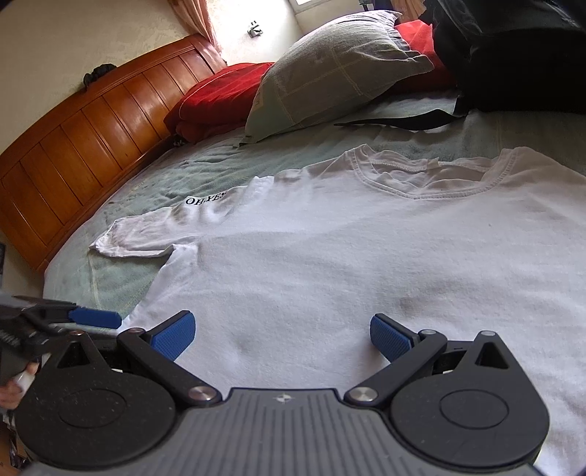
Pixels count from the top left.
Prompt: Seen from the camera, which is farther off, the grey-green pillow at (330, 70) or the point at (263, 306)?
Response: the grey-green pillow at (330, 70)

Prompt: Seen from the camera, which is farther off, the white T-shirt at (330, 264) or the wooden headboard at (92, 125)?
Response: the wooden headboard

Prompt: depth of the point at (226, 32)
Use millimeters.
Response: approximately 1418 millimeters

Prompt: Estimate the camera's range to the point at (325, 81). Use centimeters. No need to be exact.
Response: approximately 44 centimeters

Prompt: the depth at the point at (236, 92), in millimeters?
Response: approximately 769 millimeters

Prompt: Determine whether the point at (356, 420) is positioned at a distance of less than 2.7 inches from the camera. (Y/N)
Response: Y

